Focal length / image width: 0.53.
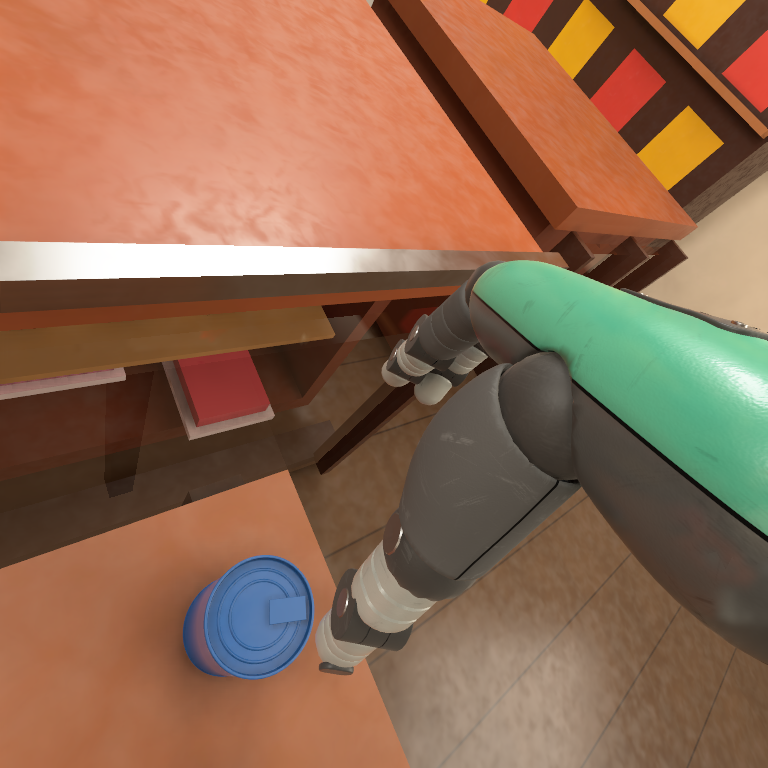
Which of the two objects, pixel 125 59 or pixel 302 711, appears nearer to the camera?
pixel 302 711

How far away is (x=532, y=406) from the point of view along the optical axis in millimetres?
91

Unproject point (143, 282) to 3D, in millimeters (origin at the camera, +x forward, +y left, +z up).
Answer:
(292, 166, 70)

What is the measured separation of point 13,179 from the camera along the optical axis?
32.0 cm

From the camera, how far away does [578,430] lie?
0.275 feet

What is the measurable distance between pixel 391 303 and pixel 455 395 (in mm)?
1582

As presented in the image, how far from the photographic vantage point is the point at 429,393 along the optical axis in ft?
0.841

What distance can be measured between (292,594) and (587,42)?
120.82 inches

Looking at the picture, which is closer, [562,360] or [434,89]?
[562,360]

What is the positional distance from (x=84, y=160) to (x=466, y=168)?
60.0 cm

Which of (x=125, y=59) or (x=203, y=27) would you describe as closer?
(x=125, y=59)

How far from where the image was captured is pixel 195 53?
0.519 meters

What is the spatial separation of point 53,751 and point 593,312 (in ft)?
1.223

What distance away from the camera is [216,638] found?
247 mm

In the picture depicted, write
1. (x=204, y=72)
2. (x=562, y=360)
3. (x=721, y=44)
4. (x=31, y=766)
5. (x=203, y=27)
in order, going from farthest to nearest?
(x=721, y=44)
(x=203, y=27)
(x=204, y=72)
(x=31, y=766)
(x=562, y=360)

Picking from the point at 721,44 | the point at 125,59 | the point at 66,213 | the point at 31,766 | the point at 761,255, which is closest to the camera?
the point at 31,766

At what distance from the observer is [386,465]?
149.7 cm

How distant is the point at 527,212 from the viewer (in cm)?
117.1

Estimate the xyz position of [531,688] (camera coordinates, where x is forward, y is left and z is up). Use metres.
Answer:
(1.352, -0.470, -0.971)

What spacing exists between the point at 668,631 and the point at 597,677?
535 mm

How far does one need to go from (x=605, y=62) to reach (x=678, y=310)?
9.733 ft

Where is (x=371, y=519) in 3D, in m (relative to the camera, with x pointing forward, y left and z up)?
(1.365, 0.040, -0.437)

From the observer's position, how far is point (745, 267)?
2.396 m
